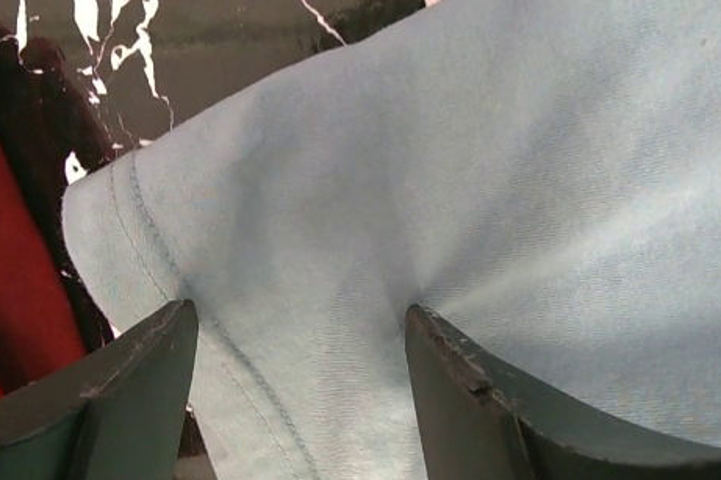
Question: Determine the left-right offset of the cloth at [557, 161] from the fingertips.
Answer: 5.2 cm to the right

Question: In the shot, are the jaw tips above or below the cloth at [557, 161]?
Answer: below

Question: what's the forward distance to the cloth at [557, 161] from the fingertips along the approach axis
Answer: 0.9 cm

